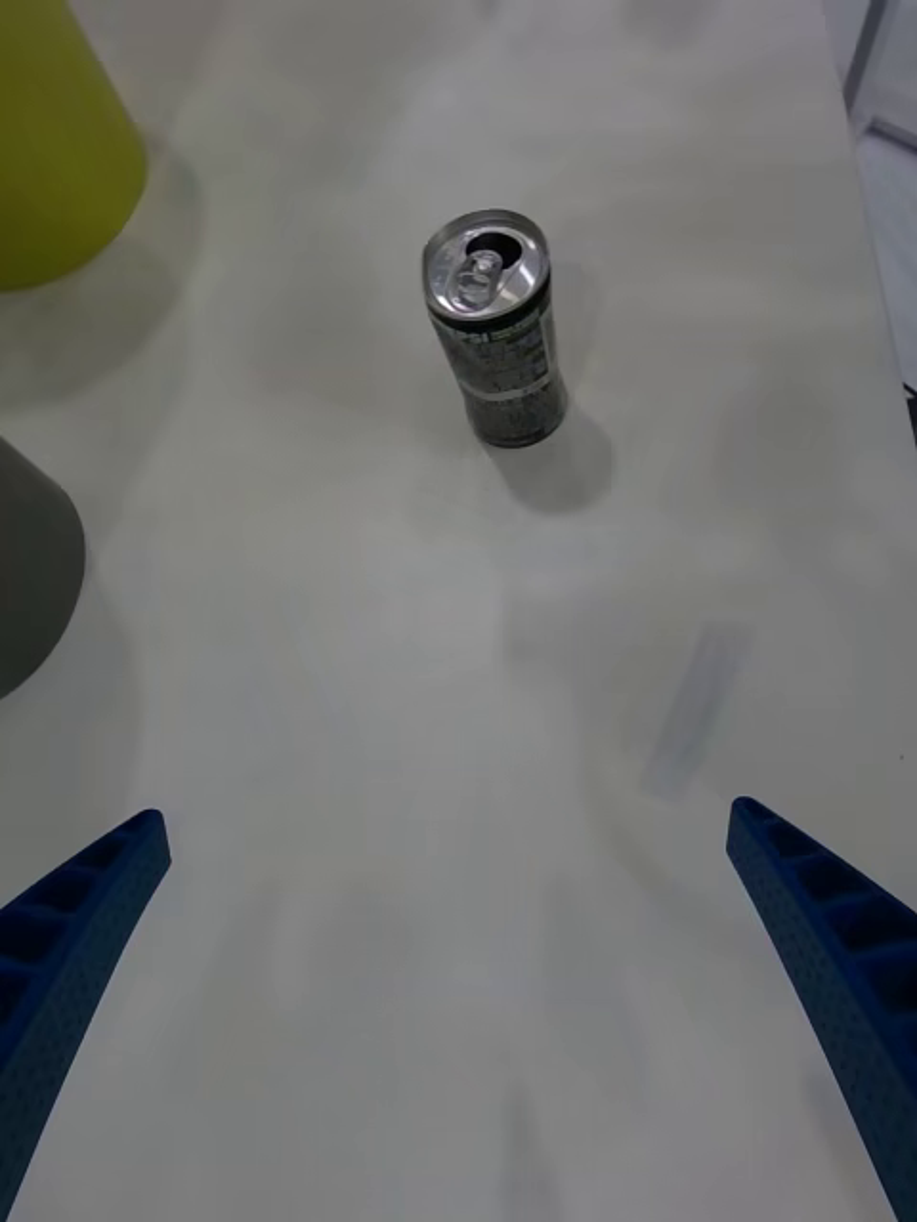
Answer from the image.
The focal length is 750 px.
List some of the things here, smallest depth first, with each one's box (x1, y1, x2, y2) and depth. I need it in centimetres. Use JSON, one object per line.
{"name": "silver soda can", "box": [422, 210, 565, 447], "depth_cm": 29.2}
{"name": "yellow-green cup", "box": [0, 0, 145, 288], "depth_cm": 44.6}

